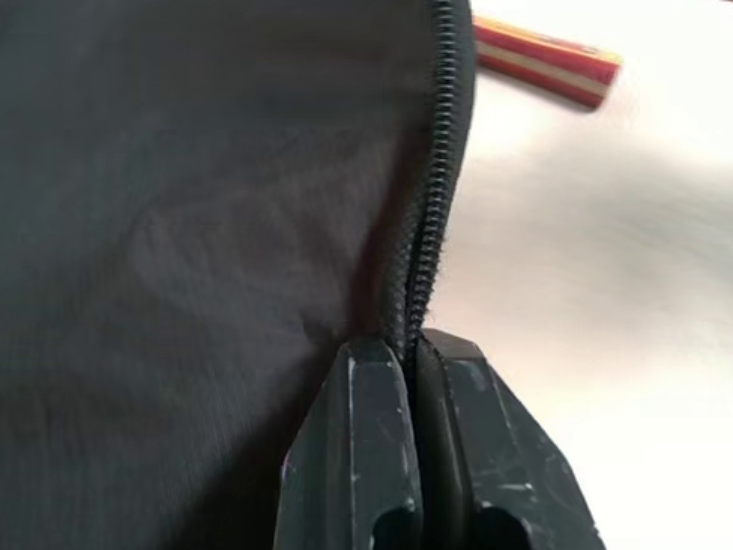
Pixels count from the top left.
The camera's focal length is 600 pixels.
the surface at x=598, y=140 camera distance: 305 millimeters
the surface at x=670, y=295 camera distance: 223 millimeters
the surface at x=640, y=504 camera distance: 155 millimeters
